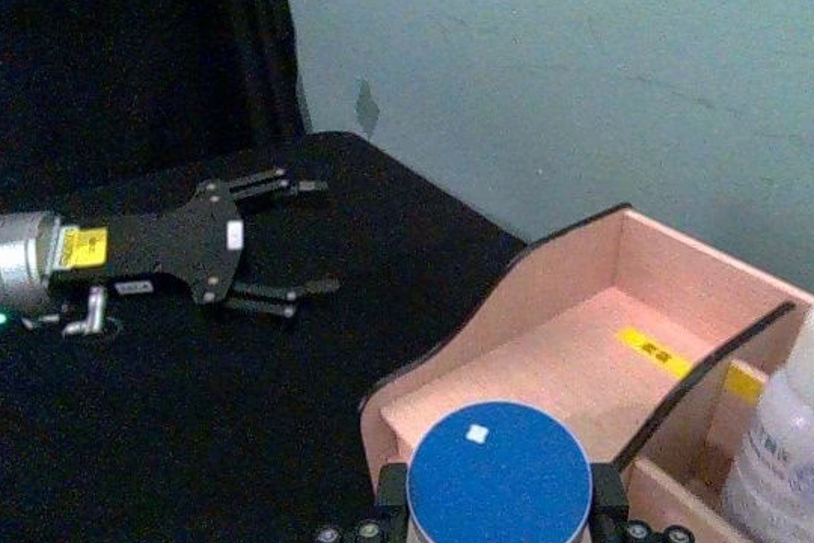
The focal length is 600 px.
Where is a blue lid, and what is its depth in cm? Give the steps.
Pixel: (499, 483)
Edges: (407, 486), (591, 486)
Size in pixels = 591 − 407 = 184 px
True size ≈ 4.6 cm
Distance from the camera = focal length × true size / size in pixels = 600 × 4.6 / 184 = 15.0 cm
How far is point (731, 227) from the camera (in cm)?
39.3
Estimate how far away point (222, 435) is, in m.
0.40
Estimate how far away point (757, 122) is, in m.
0.35
